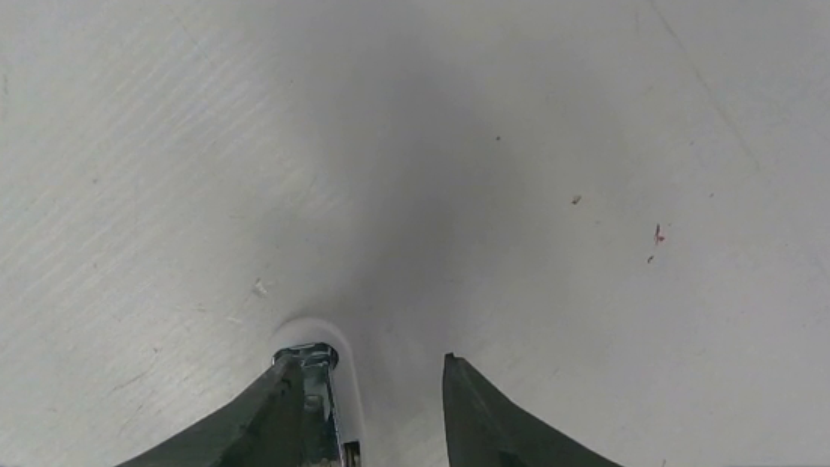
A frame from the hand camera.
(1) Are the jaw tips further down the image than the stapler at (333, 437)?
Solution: No.
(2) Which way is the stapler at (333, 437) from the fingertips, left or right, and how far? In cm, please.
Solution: I'd say 1.2 centimetres to the left.
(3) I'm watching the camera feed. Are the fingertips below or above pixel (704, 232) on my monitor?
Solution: In the photo, the fingertips are below pixel (704, 232).
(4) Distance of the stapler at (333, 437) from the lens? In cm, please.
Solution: About 16.8 centimetres from the camera.
